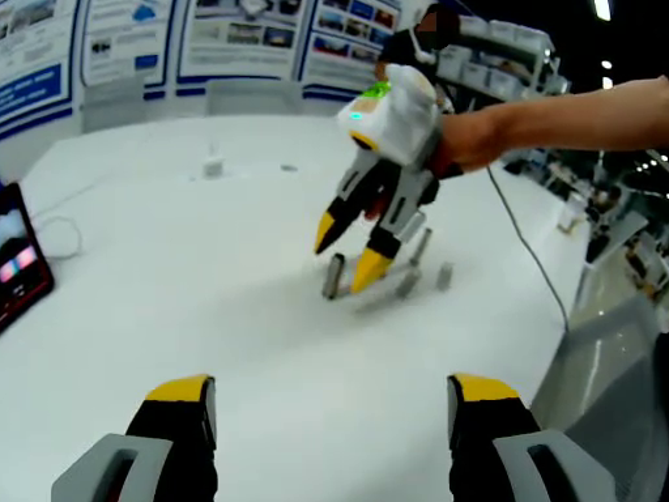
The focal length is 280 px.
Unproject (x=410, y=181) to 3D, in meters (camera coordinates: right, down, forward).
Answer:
(0.067, -0.061, 0.233)

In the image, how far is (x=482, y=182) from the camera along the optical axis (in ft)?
2.937

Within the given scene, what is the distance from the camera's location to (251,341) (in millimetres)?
237

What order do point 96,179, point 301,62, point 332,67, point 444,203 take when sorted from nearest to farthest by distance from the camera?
point 96,179 < point 444,203 < point 301,62 < point 332,67

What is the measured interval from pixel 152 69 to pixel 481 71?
277.6 centimetres

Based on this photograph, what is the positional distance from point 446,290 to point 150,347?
0.356 meters

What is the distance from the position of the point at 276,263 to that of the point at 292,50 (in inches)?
87.66

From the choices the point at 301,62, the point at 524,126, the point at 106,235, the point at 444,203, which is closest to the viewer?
the point at 524,126

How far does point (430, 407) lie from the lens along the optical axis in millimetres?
216

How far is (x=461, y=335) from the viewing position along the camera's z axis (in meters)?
0.295

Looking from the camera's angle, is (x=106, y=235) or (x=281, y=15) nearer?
(x=106, y=235)

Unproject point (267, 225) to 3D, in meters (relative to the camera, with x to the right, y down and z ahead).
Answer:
(-0.096, -0.036, 0.388)

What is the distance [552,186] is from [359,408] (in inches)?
225.92

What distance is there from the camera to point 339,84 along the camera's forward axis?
2.244 m

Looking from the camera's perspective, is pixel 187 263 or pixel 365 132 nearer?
pixel 365 132

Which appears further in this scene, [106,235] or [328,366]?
[106,235]

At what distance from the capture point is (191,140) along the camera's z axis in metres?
0.634

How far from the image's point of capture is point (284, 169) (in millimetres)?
566

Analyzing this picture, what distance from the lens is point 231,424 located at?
17.2cm

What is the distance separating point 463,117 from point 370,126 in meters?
0.111

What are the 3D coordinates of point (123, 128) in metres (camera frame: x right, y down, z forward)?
(-0.726, -0.424, 0.683)

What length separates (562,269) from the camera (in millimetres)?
504

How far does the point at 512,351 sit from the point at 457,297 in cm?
10.9
